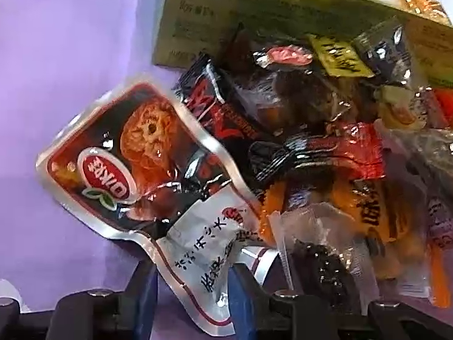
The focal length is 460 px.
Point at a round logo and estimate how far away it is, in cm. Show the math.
Position in the image: (119, 171)
Opposite edges: (75, 163), (136, 184)
Size in the image = sqrt((136 - 75)**2 + (184 - 163)**2) = 65 px
Real size ~ 2.7 cm
Distance = focal length * real size / size in the image = 460 * 2.7 / 65 = 19.1 cm
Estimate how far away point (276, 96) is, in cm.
20.7
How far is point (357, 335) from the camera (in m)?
0.087
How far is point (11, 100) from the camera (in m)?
0.212
